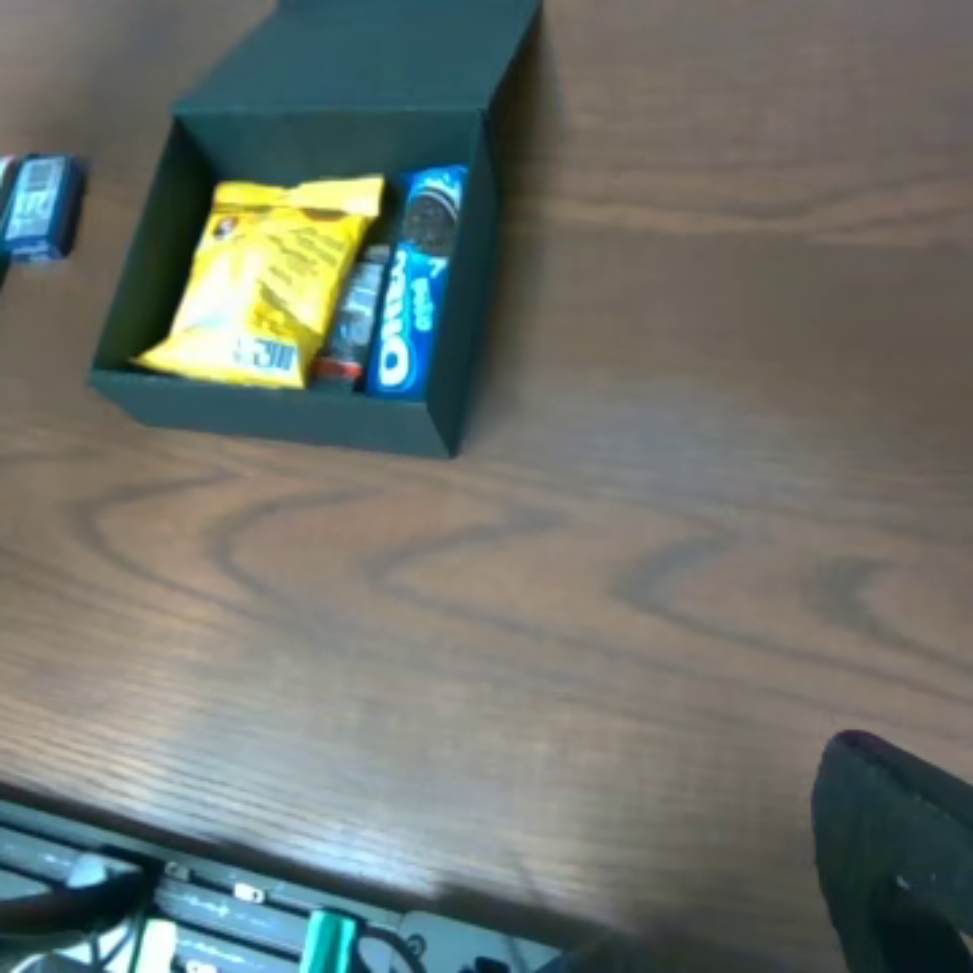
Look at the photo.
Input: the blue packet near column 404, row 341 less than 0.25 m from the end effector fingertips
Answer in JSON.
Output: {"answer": false}
